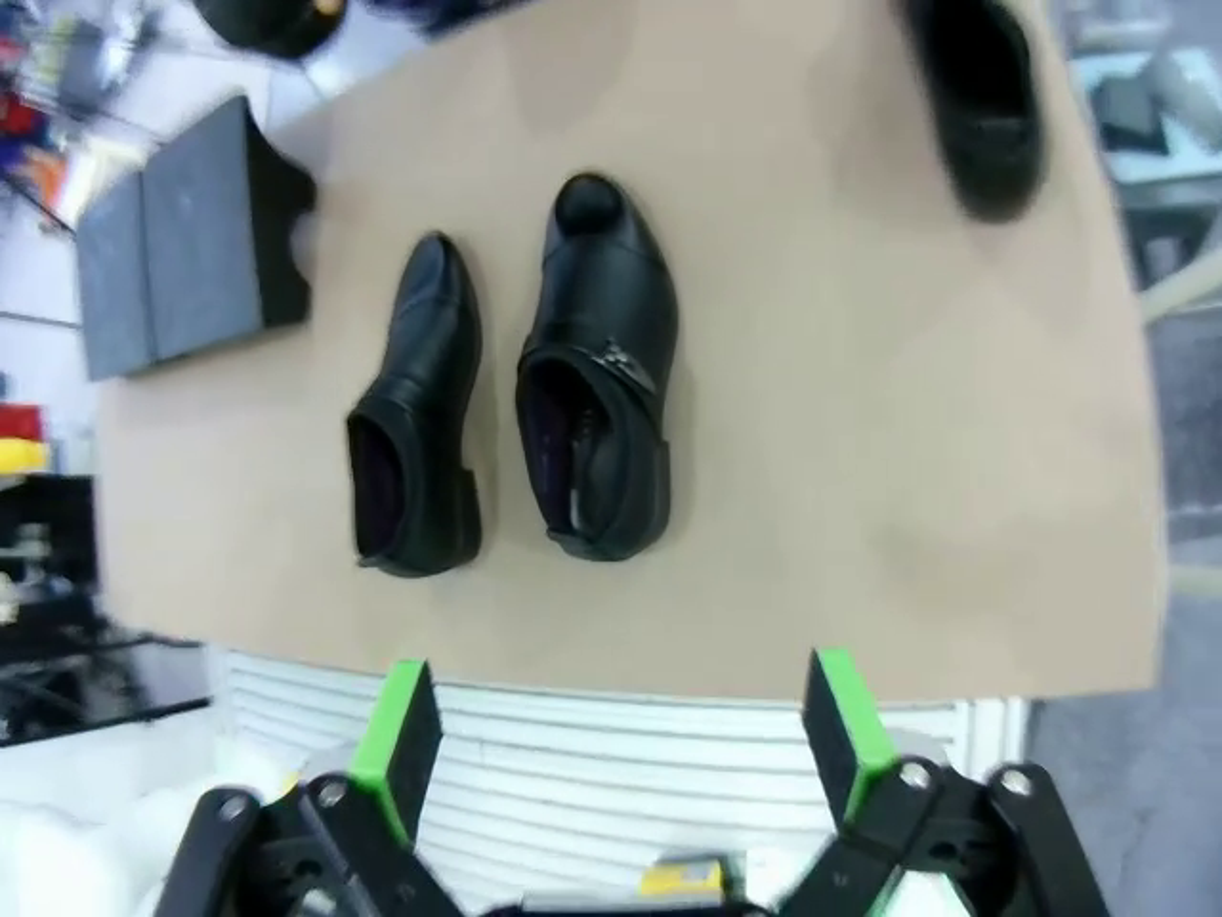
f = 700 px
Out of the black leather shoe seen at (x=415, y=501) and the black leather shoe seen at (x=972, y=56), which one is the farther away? the black leather shoe seen at (x=415, y=501)
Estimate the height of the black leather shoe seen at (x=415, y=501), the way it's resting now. 97 mm
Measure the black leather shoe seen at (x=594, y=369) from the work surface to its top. 98 mm
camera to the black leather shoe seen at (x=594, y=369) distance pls 396 mm
